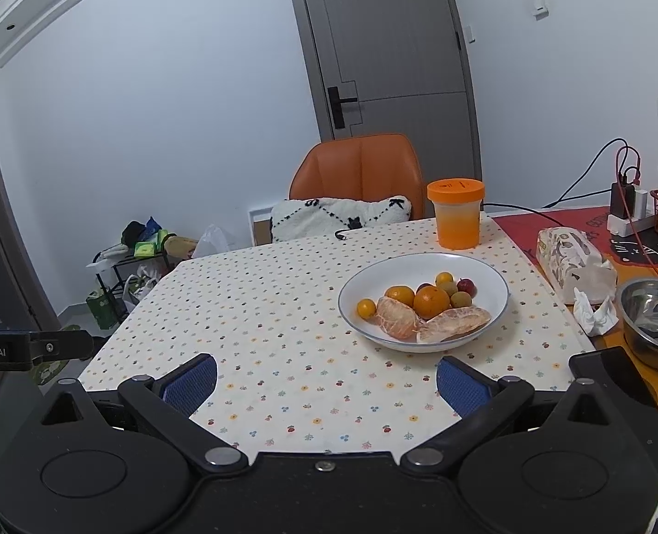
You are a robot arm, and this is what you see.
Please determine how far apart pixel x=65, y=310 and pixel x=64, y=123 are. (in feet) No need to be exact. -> ~5 feet
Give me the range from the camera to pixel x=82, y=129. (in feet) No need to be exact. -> ~6 feet
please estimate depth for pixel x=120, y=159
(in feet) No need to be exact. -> ~6 feet
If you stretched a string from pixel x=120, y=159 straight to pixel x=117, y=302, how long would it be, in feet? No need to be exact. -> ~3 feet
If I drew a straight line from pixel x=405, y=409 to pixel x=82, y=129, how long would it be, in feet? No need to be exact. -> ~8 feet
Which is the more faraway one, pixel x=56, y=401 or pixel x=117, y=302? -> pixel x=117, y=302
